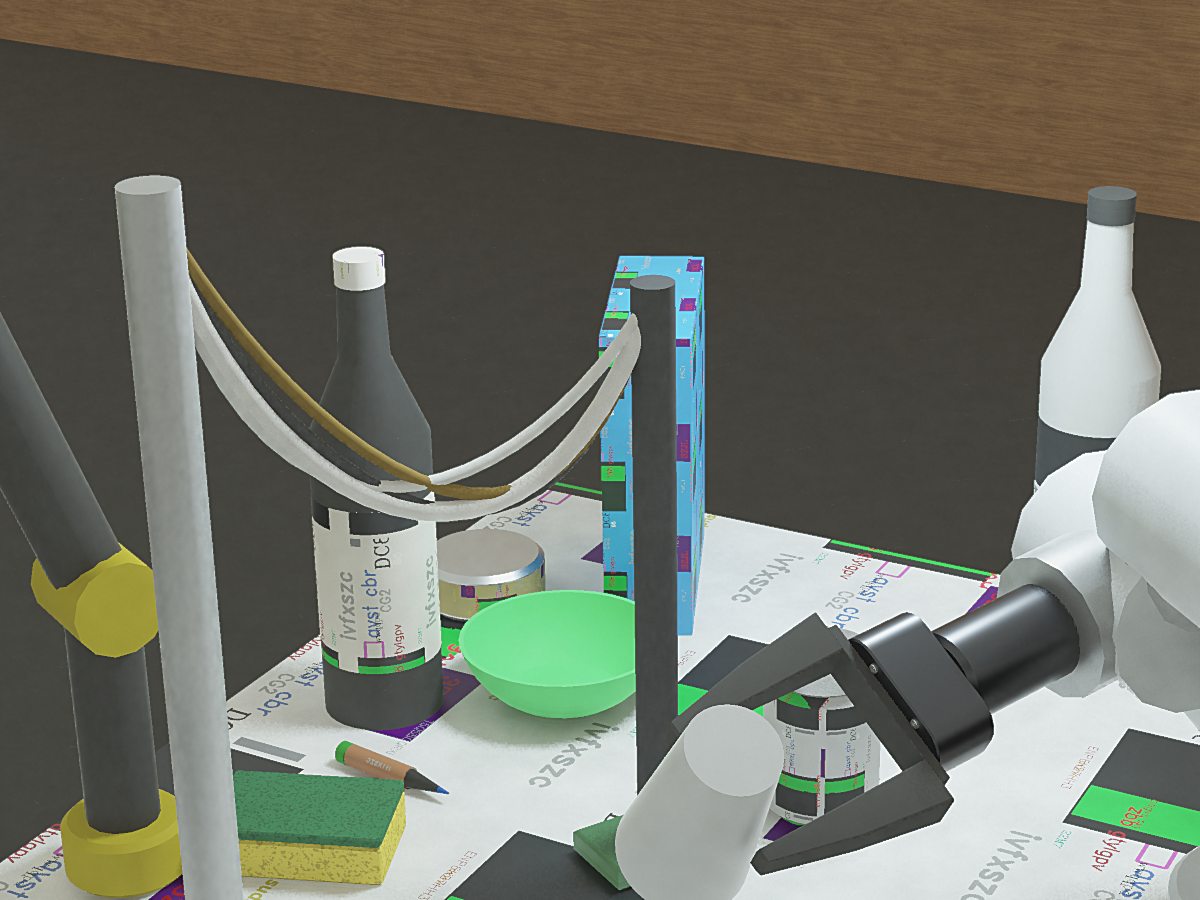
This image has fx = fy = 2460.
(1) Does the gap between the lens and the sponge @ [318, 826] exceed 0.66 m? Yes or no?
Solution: Yes
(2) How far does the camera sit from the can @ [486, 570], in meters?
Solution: 1.67 m
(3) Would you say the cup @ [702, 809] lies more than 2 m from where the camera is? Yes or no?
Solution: No
